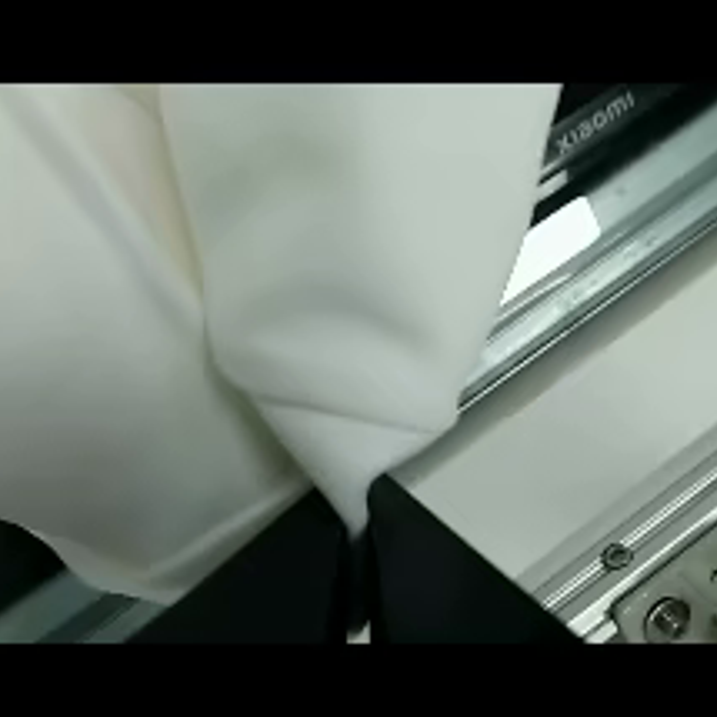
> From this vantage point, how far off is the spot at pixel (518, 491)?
The depth is 25.9 cm.
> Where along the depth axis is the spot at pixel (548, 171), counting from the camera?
Around 23.0 cm.
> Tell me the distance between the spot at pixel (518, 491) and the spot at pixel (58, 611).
14.4 cm or so.
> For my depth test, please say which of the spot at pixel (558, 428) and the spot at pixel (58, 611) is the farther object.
The farther one is the spot at pixel (558, 428).
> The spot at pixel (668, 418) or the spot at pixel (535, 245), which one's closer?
Going with the spot at pixel (535, 245).
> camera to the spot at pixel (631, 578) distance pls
The depth is 26.9 cm.
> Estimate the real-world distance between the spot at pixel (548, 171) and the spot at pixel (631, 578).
13.8 cm or so.
